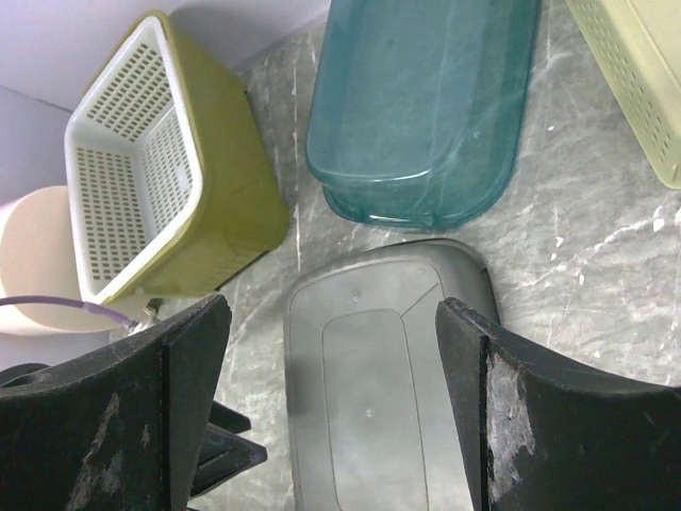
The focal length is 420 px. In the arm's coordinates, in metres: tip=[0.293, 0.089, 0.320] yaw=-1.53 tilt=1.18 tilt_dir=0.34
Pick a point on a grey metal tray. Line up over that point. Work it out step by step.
Grey metal tray: pixel (375, 441)
Spot straight below the gripper: (532, 323)
Error right in the picture ≈ -0.140 m
Error up in the picture ≈ -0.112 m
Picture right, in the arm's axes = (cos(yaw), sin(yaw)) = (cos(-1.53), sin(-1.53)) = (0.041, -0.999)
Picture up, in the arm's axes = (-sin(yaw), cos(yaw)) = (0.999, 0.041)
Move = error right · picture right + error up · picture up = -0.140 · (0.041, -0.999) + (-0.112) · (0.999, 0.041) = (-0.118, 0.135) m
Goal = tip + move = (0.293, 0.089) + (-0.118, 0.135) = (0.175, 0.224) m
Length of the move = √((-0.118)² + 0.135²) = 0.179 m
Lined up before moving (within 0.02 m)? 0.179 ≥ 0.02, so no
